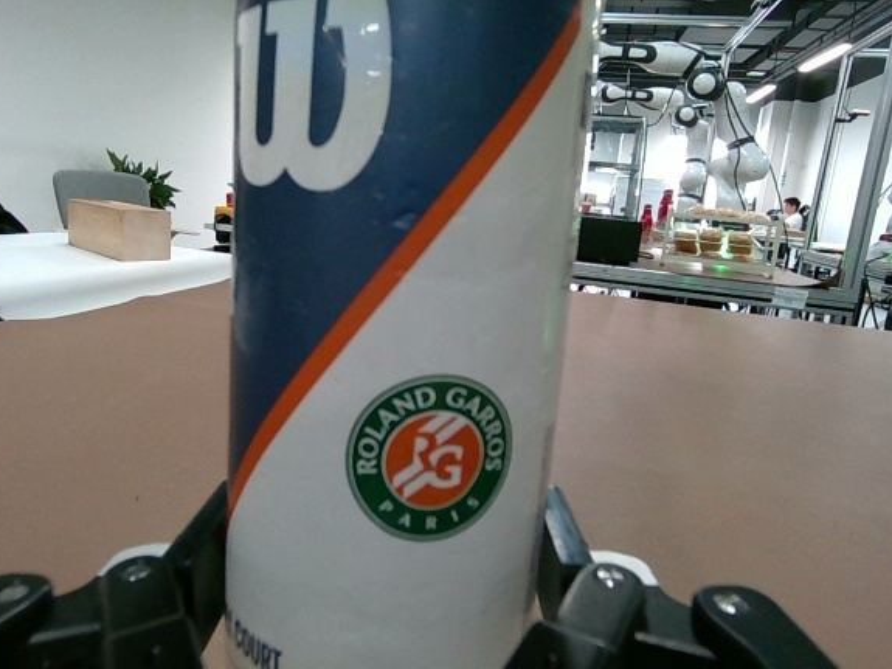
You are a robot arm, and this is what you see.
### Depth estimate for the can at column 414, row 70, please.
0.092 m

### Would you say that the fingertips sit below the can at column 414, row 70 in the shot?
Yes

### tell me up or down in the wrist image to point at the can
Up

